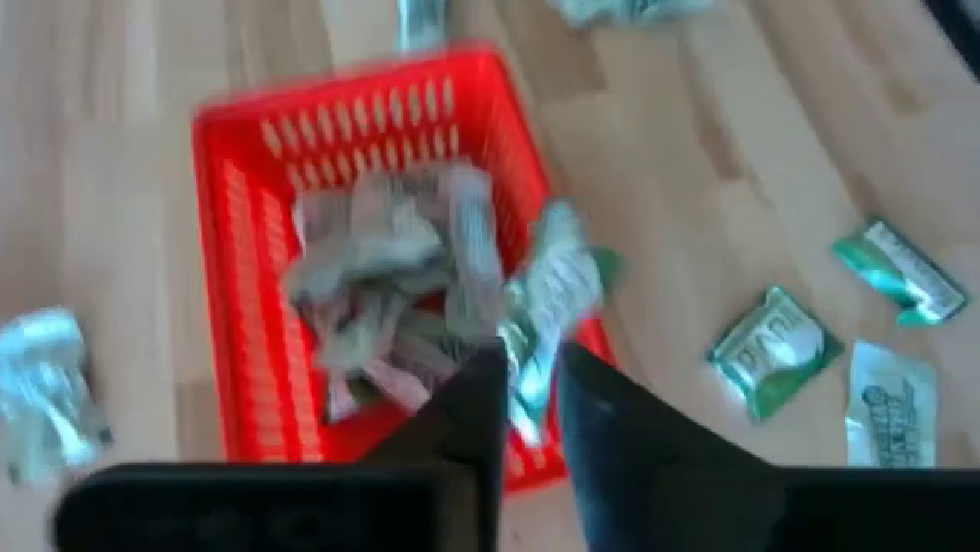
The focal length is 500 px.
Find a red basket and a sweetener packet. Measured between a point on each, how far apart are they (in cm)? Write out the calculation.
Red basket: at (287, 140), depth ≈ 19.3 cm
Sweetener packet: at (893, 408), depth ≈ 19.3 cm
Gap in the image plane ≈ 26.0 cm
Depth gap = 19.3 - 19.3 = 0.0 cm
Total distance = √(gap in the image plane² + depth gap²) = √(26.0² + 0.0²) = 26.0 cm
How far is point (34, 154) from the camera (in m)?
0.233
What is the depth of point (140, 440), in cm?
19.1
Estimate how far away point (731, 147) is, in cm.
23.6
